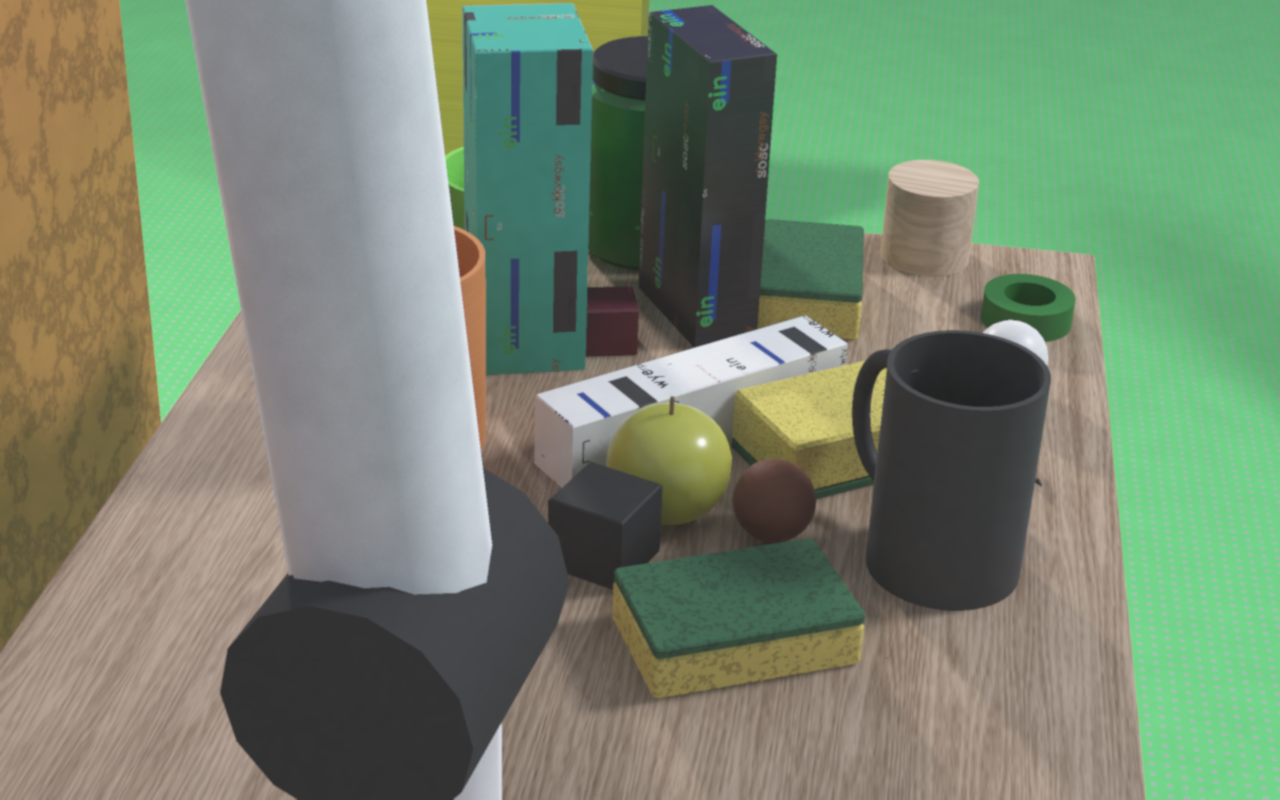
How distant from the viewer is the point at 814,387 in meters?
1.100

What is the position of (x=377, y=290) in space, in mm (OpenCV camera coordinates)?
(-79, -33, 607)

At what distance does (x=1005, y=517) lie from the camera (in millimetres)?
968

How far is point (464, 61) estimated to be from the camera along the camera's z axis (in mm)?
1140

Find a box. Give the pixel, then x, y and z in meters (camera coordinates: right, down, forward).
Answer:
[705, 171], at (0.037, -0.131, 1.150)

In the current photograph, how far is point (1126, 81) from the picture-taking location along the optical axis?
394.0 cm

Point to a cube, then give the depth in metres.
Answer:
(611, 321), 1.185 metres

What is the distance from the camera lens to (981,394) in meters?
1.010

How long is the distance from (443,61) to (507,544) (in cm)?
236.4

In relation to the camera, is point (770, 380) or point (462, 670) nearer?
point (462, 670)

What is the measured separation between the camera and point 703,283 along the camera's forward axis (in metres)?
1.188

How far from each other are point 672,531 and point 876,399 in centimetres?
14.0

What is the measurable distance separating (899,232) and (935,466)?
37.6 cm

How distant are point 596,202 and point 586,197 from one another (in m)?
0.158

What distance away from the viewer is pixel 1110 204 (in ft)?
11.271

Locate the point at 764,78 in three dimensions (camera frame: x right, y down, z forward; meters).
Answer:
(0.070, -0.181, 1.136)

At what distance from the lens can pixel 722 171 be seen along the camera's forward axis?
115.5cm

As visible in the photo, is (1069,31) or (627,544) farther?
(1069,31)

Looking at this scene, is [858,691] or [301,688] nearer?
[301,688]
